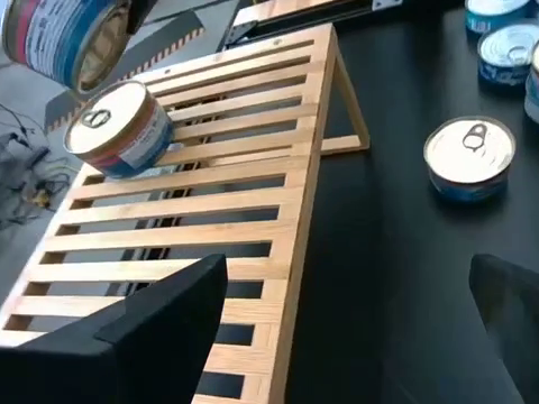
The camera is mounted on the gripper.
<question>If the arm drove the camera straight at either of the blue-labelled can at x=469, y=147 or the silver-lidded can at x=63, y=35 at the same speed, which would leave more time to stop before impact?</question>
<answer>the blue-labelled can</answer>
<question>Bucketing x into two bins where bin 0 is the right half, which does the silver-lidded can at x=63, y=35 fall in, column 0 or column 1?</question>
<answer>column 1</answer>
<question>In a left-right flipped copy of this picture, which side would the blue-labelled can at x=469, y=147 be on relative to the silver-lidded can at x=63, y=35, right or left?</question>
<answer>left</answer>
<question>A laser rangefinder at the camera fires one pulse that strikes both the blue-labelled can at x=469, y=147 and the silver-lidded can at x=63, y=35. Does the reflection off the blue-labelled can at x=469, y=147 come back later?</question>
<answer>yes</answer>
